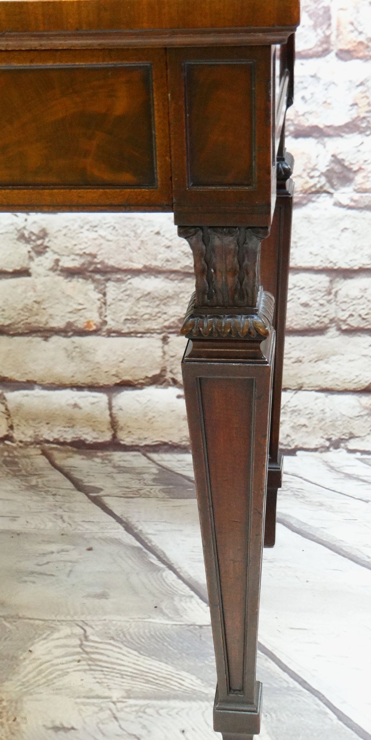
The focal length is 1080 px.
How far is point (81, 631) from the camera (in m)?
1.56
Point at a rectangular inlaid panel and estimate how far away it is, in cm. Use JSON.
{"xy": [231, 502], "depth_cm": 113.4}
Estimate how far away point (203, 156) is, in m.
0.99
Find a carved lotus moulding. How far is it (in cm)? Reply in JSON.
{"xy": [231, 320], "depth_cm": 105.2}
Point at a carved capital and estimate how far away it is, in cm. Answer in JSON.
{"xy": [226, 284], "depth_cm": 104.2}
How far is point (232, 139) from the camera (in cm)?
97.9
